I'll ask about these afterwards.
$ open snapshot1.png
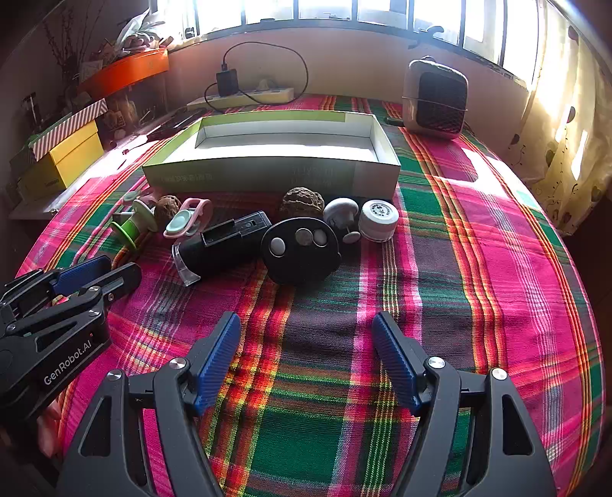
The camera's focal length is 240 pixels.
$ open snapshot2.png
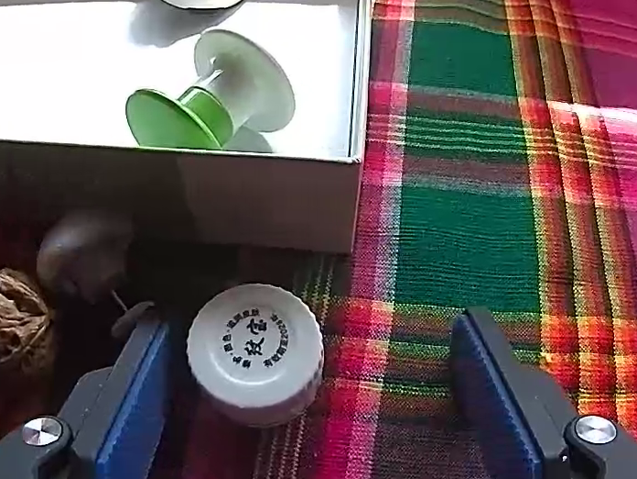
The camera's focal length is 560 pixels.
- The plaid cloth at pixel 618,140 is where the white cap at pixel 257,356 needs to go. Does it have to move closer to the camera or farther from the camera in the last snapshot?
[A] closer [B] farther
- B
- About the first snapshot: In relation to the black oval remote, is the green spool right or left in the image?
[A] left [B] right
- A
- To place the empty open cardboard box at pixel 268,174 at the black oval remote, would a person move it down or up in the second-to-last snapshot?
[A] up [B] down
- B
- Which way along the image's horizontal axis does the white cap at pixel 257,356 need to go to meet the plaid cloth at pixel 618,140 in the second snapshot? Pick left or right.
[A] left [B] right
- B
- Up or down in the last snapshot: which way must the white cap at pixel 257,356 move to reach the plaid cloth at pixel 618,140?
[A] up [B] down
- A
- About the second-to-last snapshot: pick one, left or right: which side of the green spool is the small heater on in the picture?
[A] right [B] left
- A
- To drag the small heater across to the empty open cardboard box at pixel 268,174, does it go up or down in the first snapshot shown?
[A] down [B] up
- A
